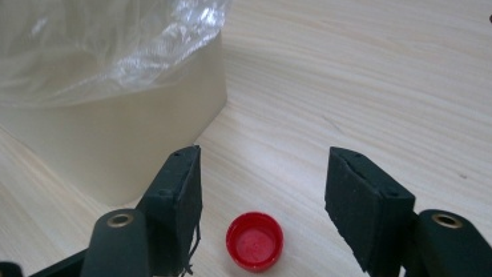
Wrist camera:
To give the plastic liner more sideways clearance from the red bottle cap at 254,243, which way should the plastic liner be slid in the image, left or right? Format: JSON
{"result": "left"}

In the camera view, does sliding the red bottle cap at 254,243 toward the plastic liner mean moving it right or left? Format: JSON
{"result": "left"}

